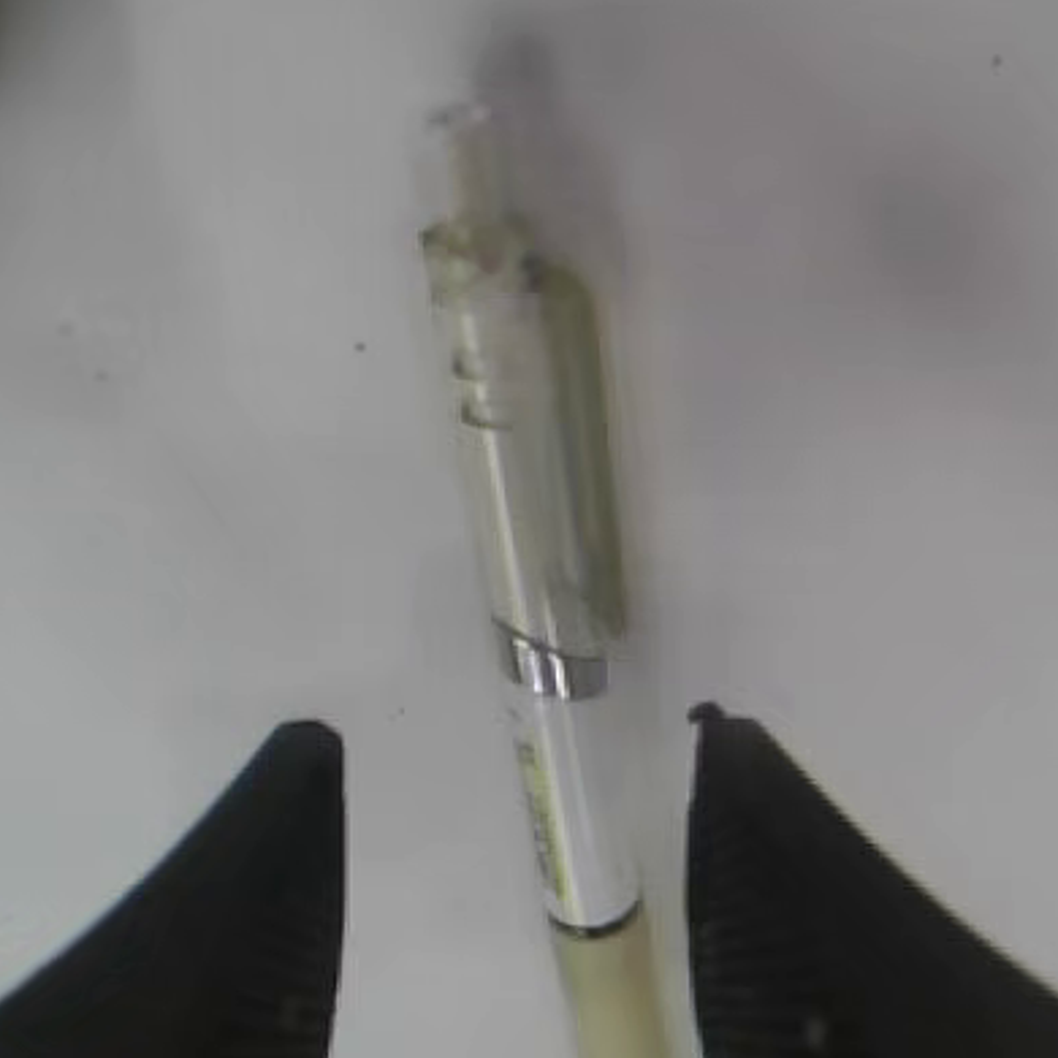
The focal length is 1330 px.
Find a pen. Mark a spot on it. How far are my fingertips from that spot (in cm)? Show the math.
Where the fingertips would meet: pixel (518, 817), depth ~ 12.0 cm
Pen: pixel (519, 326), depth ~ 13.2 cm
Forward = object depth - fingertip depth = 13.2 - 12.0 = 1.2 cm
Right of the fingertips ~ 0.0 cm
Down from the fingertips ~ -4.5 cm
Distance = sqrt(forward**2 + right**2 + down**2) = sqrt(1.2**2 + 0.0**2 + (-4.5)**2) = 4.7 cm
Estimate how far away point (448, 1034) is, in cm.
18.0
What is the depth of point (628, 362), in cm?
13.9
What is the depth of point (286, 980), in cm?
9.4
